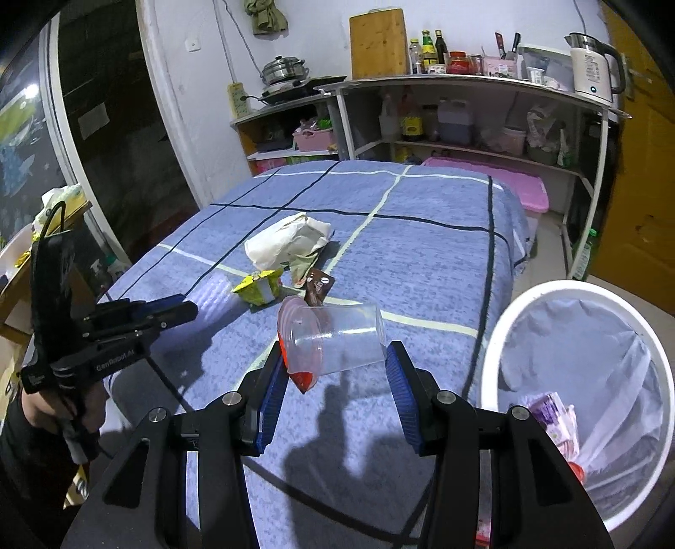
- Please tell me the depth of the yellow wrapper as seen from the camera. Report lengths in mm. Reply in plain English.
- Roughly 225 millimetres from the viewpoint.
